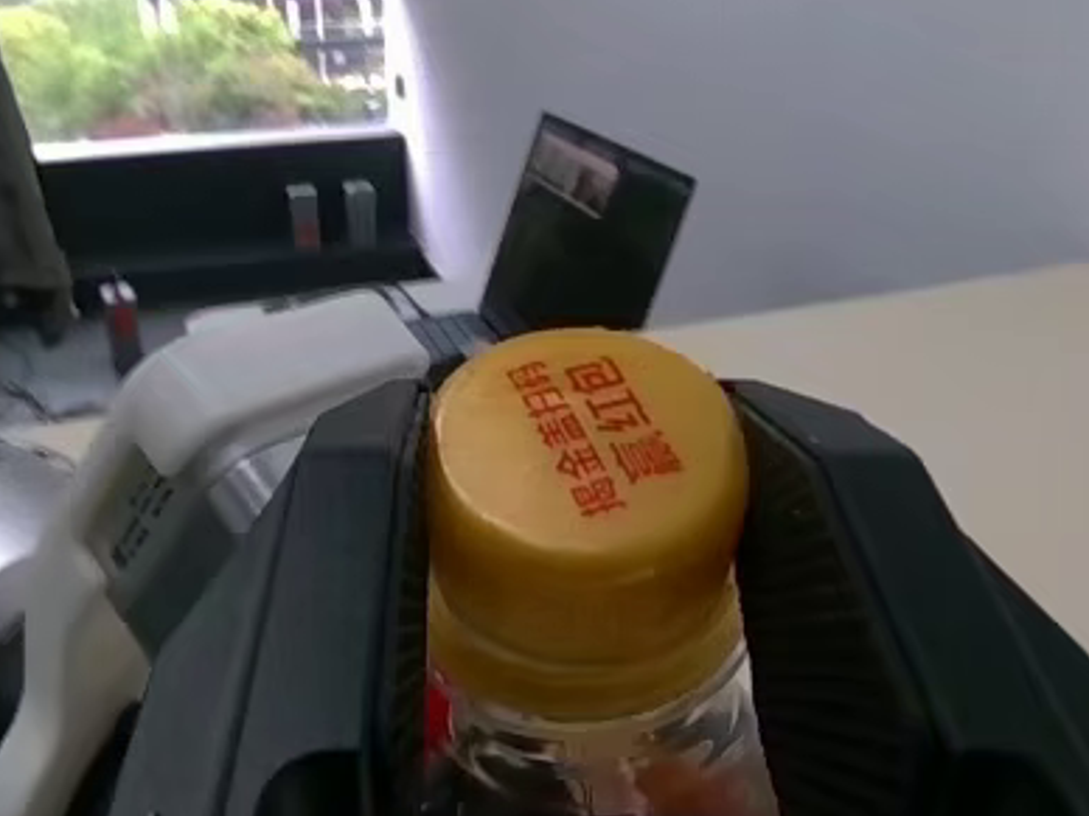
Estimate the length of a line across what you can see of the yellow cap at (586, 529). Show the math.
Physical size ~ 3.3 cm
Edge pixels: (586, 332), (586, 719)
Apparent size = 719 - 332 = 387 px
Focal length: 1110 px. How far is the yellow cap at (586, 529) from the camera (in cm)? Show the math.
Distance = focal length * physical size / apparent size = 1110 * 3.3 / 387 = 9.5 cm
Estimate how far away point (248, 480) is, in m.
0.131
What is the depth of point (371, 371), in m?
0.148
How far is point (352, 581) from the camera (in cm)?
6.9
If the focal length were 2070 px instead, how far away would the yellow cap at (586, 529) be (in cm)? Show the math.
Distance = focal length * physical size / apparent size = 2070 * 3.3 / 387 = 17.7 cm
